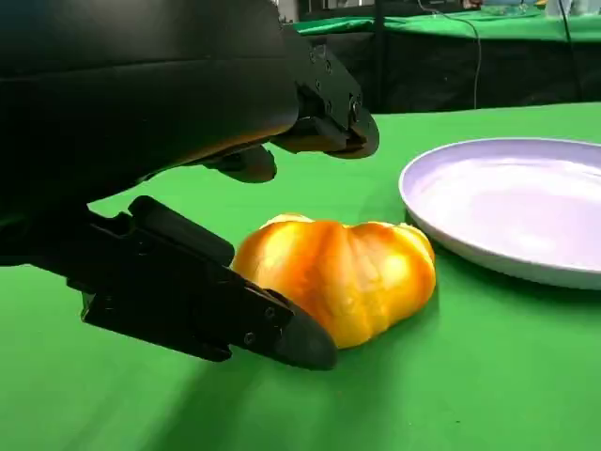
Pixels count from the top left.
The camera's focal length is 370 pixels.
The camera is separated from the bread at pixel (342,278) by 15.4 cm.
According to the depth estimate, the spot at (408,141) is 42.4 cm from the camera.
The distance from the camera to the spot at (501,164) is 31.1 cm.
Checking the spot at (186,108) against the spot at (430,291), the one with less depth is the spot at (186,108).
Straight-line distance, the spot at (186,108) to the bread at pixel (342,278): 10.5 cm.
